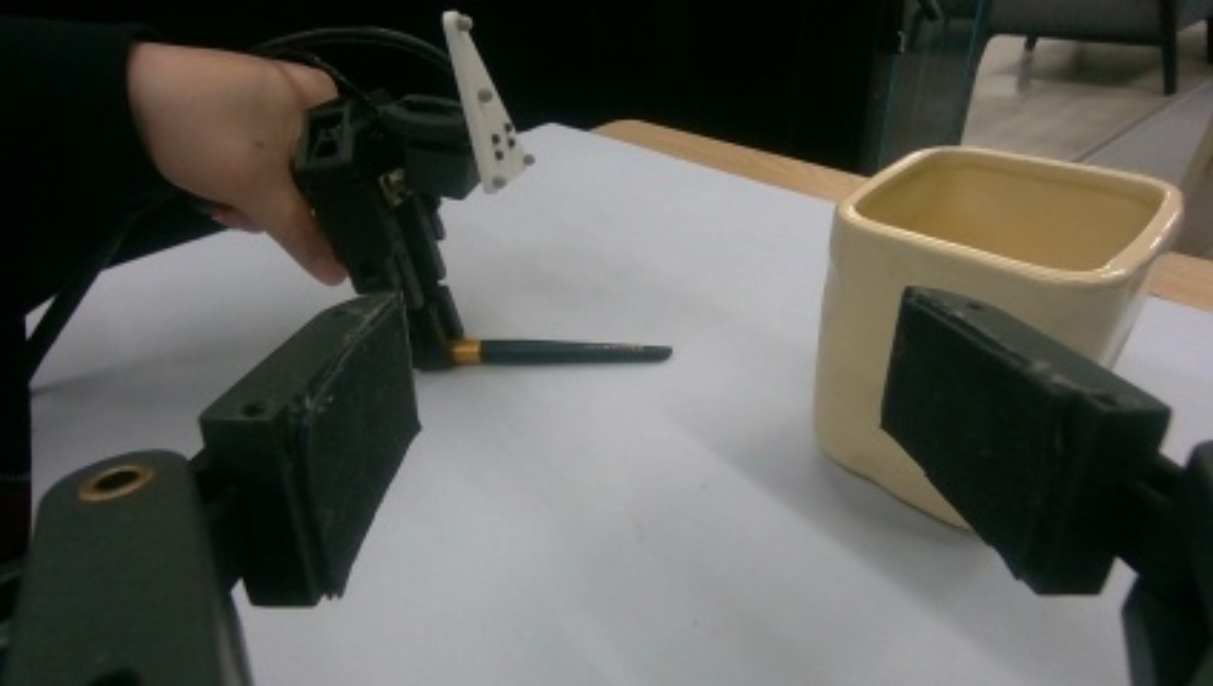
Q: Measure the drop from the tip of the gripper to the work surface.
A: 13.0 cm
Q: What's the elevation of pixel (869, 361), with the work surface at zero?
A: 6.5 cm
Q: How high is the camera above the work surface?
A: 20.1 cm
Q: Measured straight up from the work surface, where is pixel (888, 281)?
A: 9.6 cm
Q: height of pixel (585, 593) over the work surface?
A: 0.0 cm
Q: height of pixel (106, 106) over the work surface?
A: 15.3 cm
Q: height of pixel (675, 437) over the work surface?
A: 0.0 cm
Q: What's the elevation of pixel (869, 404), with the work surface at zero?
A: 4.6 cm
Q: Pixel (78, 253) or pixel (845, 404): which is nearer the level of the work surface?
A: pixel (845, 404)
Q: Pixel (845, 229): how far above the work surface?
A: 10.7 cm
